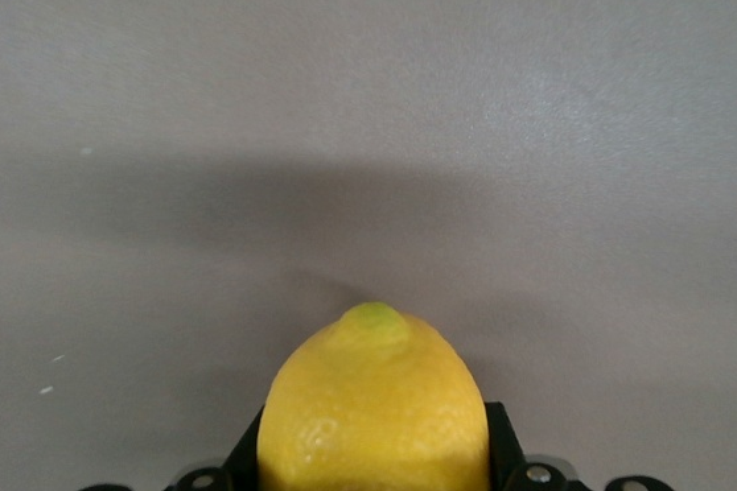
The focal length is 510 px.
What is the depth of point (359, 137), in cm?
18.5
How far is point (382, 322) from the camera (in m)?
0.126
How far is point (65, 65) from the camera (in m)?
0.184
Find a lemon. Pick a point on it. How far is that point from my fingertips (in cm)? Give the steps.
Where the fingertips would meet: pixel (383, 425), depth ≈ 16.4 cm
Lemon: pixel (374, 461), depth ≈ 10.3 cm
Ahead = object depth − fingertip depth = 10.3 − 16.4 = -6.1 cm
Right of the fingertips ≈ 0.2 cm
Down from the fingertips ≈ -1.5 cm
Straight-line distance = √(ahead² + right² + down²) = √((-6.1)² + 0.2² + (-1.5)²) = 6.3 cm
